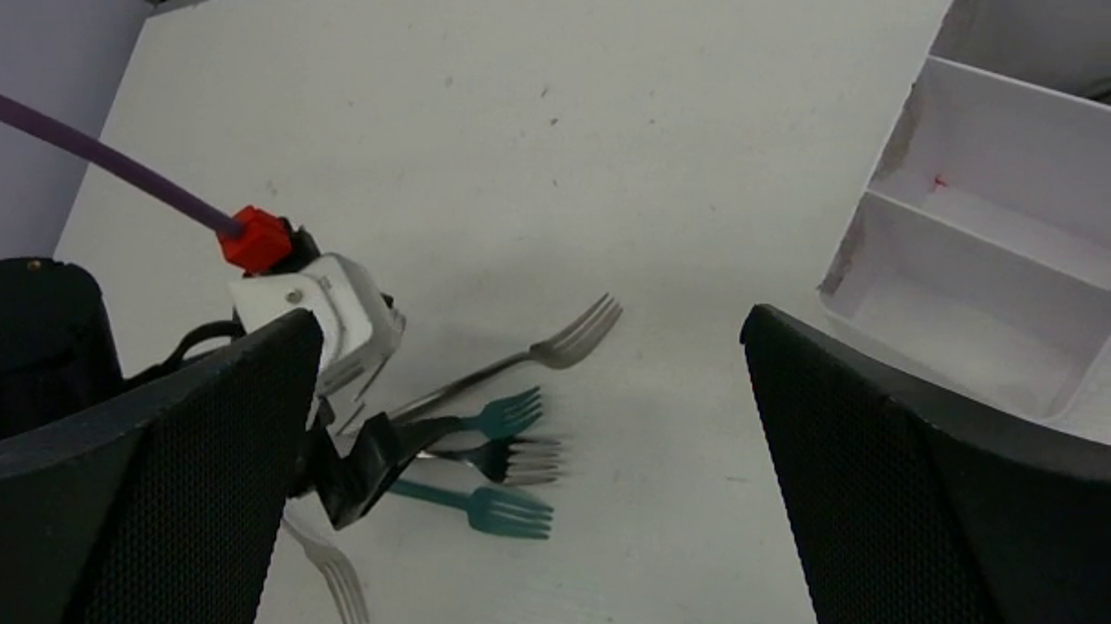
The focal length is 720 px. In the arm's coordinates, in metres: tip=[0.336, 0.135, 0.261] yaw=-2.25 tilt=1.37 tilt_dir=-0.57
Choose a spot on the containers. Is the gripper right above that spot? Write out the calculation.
Containers: at (1002, 196)
Going straight down, the gripper lands at: (784, 466)
Error right in the picture ≈ 0.119 m
Error up in the picture ≈ 0.111 m
Picture right, in the arm's axes = (cos(yaw), sin(yaw)) = (cos(-2.25), sin(-2.25)) = (-0.628, -0.778)
Picture up, in the arm's axes = (-sin(yaw), cos(yaw)) = (0.778, -0.628)
Move = error right · picture right + error up · picture up = 0.119 · (-0.628, -0.778) + 0.111 · (0.778, -0.628) = (0.012, -0.162) m
Target = tip + move = (0.336, 0.135) + (0.012, -0.162) = (0.348, -0.027) m
Distance to move = √(0.012² + (-0.162)²) = 0.162 m
Lined up (within 0.02 m)? 0.162 ≥ 0.02, so no
